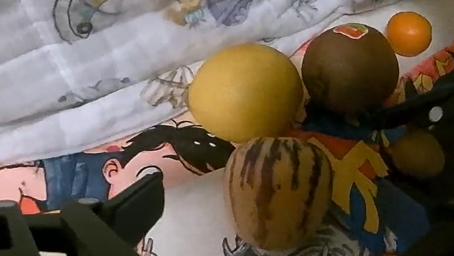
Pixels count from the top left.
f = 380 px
If this photo were cropped to just its left half, would most of the large brown kiwi at x=350, y=65 survive the crop?
Answer:
no
If we want the striped oval melon at x=279, y=180 and the large brown kiwi at x=350, y=65 less likely to touch, which way should the striped oval melon at x=279, y=180 be nudged sideways in the picture, left or right?
Answer:
left
Reading the photo row by row from the top, which of the striped oval melon at x=279, y=180 or the yellow round fruit at x=247, y=90 would you reach first?
Answer:
the yellow round fruit
If depth is the z coordinate along the optical axis, pointing away from the lens, is the depth of the striped oval melon at x=279, y=180 higher than that of the large brown kiwi at x=350, y=65?
Answer:
no
For a time-of-flight sensor at the lens, would the large brown kiwi at x=350, y=65 or the striped oval melon at x=279, y=180 return its echo earlier? Answer the large brown kiwi at x=350, y=65 or the striped oval melon at x=279, y=180.
Answer:
the striped oval melon
